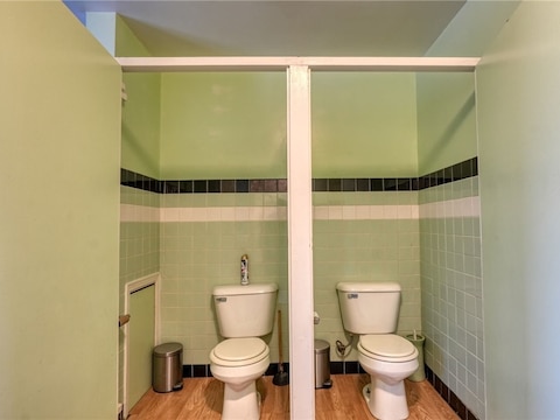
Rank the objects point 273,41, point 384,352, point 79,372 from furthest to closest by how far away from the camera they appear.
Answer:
point 273,41, point 384,352, point 79,372

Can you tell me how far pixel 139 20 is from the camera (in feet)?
6.29

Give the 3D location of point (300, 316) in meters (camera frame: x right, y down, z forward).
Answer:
(0.09, 0.44, 1.34)

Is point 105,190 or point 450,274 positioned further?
point 450,274

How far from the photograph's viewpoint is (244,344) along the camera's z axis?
198 centimetres

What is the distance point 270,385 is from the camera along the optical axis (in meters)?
2.23

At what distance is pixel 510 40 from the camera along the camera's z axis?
1.14m

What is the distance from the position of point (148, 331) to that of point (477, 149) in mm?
2230

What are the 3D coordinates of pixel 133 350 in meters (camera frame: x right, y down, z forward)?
(-0.88, 0.85, 2.02)

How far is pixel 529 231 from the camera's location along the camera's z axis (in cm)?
103

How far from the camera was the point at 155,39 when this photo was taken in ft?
6.96

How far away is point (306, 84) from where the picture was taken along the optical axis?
4.54ft

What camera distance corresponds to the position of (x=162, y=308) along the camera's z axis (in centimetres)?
241

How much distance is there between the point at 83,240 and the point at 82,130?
41 centimetres

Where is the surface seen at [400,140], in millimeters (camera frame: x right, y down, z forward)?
(919, -525, 2423)

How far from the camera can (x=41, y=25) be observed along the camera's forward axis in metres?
1.05

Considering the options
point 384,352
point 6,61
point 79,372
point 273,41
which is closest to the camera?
point 6,61

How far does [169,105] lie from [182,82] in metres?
0.20

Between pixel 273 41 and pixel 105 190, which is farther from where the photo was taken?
pixel 273 41

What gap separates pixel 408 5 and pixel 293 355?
73.0 inches

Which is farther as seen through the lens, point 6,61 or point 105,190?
point 105,190

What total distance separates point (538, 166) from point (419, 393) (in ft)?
5.57

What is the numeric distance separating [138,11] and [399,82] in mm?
1797
